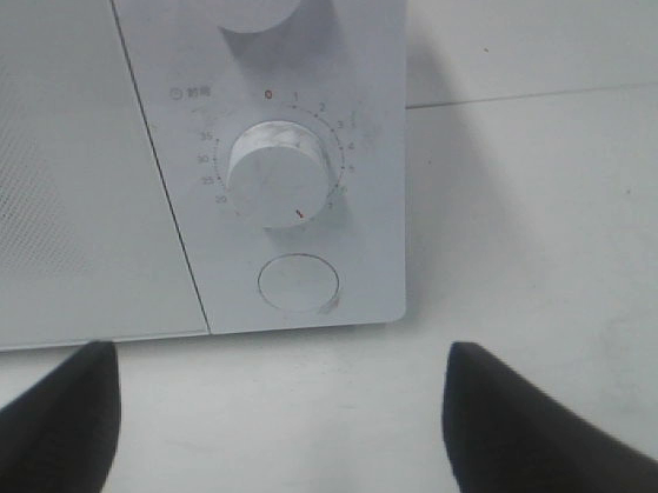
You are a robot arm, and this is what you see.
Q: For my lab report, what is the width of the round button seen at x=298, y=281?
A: Around 3 centimetres across.
